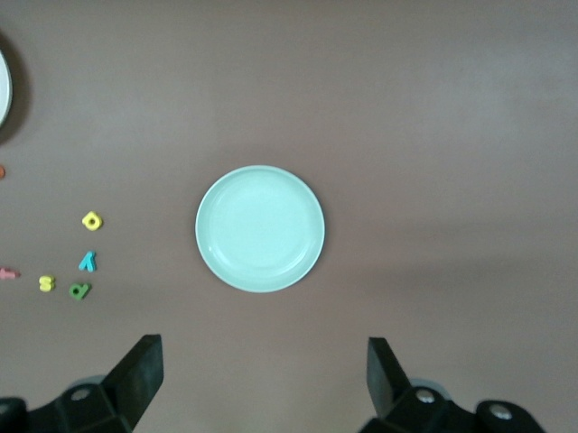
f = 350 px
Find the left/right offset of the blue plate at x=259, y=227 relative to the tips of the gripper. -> About 3.6 centimeters left, I think.
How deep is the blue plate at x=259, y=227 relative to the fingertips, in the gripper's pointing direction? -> It's 39.8 centimeters.
